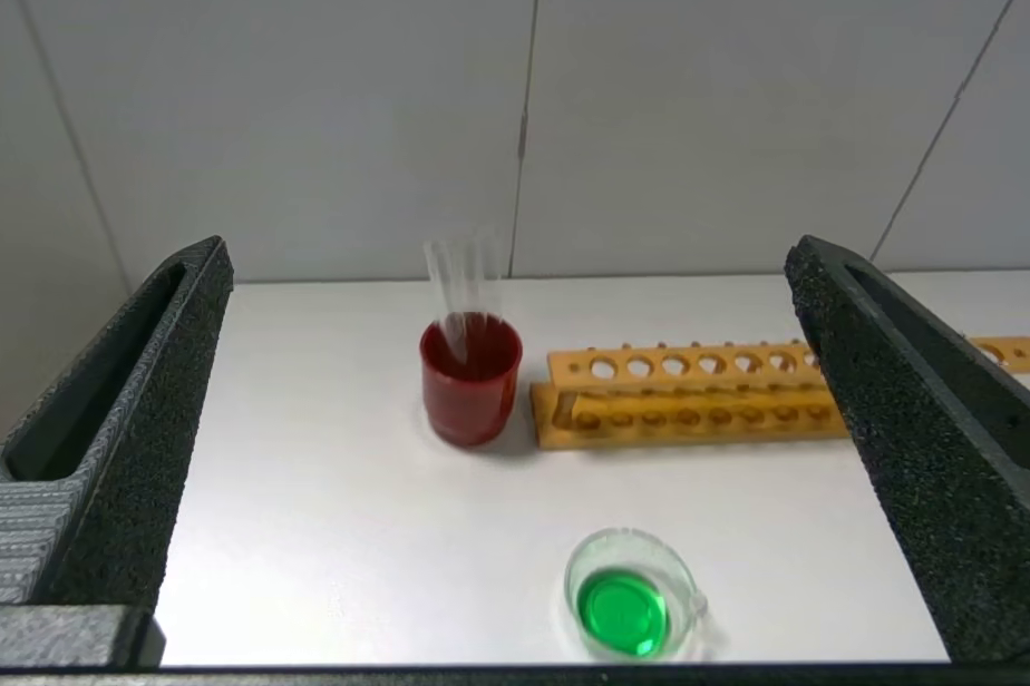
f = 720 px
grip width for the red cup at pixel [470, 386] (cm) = 7.7
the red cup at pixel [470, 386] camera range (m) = 0.547
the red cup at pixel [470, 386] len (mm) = 109
